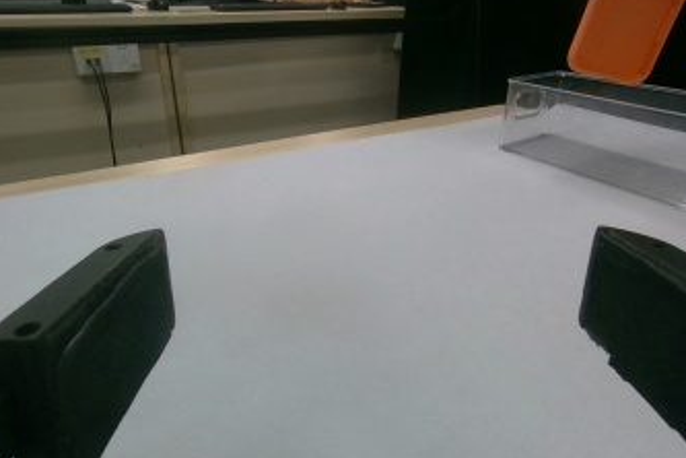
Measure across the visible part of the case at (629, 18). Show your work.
Physical span ≈ 7.5 cm
Endpoints: (587, 2), (668, 34)
Apparent span = √((668 − 587)² + (34 − 2)²) = 87 px
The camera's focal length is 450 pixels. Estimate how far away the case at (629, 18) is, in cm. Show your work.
Depth = focal length × physical span ÷ apparent span = 450 × 7.5 ÷ 87 = 38.8 cm
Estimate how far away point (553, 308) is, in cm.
24.6
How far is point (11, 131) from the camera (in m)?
1.215
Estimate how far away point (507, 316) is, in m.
0.239
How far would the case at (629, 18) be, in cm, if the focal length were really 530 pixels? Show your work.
Depth = focal length × physical span ÷ apparent span = 530 × 7.5 ÷ 87 = 45.7 cm
